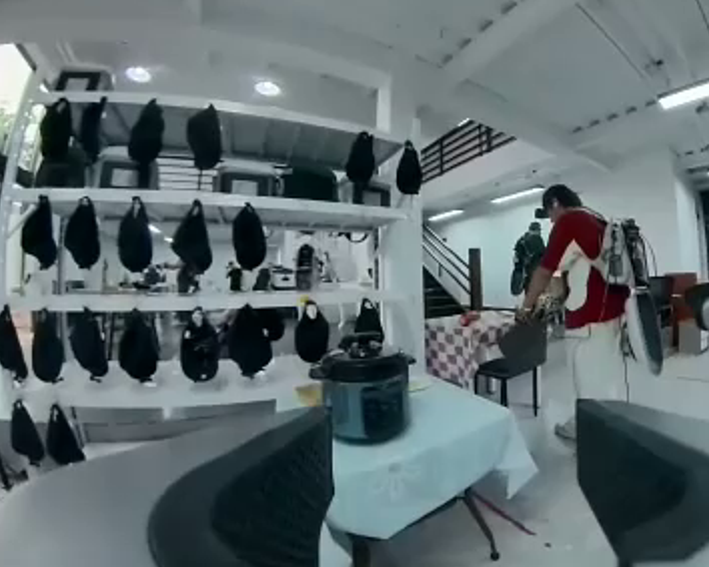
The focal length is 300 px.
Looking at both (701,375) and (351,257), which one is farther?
(351,257)

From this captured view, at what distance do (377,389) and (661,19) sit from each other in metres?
2.87

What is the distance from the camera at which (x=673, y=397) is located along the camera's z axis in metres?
1.54

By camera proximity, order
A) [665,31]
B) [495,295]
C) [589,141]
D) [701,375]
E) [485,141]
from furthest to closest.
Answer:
[495,295], [485,141], [589,141], [701,375], [665,31]

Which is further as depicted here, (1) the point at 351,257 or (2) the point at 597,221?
(1) the point at 351,257

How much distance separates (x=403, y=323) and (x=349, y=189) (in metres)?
0.91

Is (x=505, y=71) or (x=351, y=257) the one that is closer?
(x=505, y=71)

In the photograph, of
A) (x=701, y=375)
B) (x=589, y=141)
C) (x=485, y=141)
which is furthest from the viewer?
(x=485, y=141)

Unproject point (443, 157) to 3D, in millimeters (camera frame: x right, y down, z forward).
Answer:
(1625, -2464, 5375)

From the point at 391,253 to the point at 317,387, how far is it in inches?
42.76

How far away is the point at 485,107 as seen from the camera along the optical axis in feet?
7.98

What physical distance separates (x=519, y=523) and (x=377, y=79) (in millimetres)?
2911

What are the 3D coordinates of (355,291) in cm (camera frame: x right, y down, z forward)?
(0.3, 3.9, 150.3)

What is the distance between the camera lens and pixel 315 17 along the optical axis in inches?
70.92

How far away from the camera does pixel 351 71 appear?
6.612 ft

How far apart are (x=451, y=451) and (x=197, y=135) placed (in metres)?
1.47

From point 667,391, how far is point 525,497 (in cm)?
193.7

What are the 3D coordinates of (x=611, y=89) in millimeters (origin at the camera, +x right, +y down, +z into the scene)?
(2366, -1936, 1857)

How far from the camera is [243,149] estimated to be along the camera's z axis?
1.78 metres

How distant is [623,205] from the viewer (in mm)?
3106

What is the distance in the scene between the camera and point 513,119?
8.413 ft

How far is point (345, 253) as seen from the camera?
18.362ft

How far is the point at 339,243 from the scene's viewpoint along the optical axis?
565.7 cm
